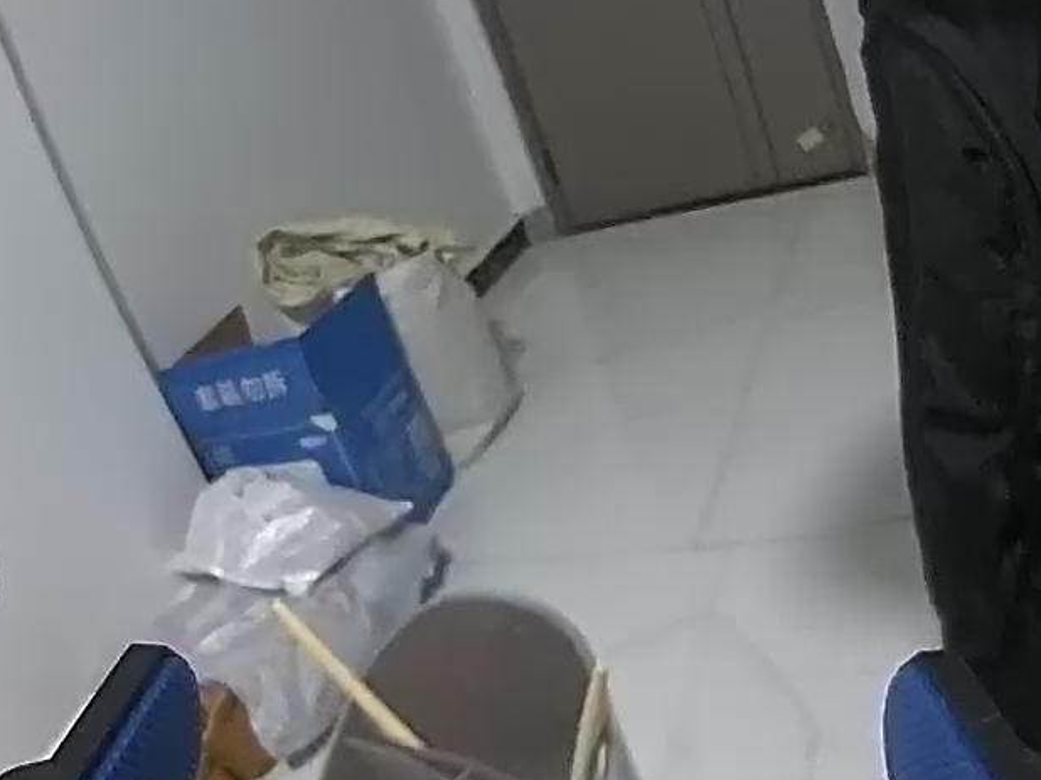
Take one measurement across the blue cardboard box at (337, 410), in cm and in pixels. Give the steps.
Real span ≈ 35.7 cm
Edge pixels: (204, 467), (413, 379)
Apparent span = √((413 − 204)² + (467 − 379)²) = 227 px
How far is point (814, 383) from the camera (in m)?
1.64
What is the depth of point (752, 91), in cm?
248.3
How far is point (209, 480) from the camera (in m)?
1.58
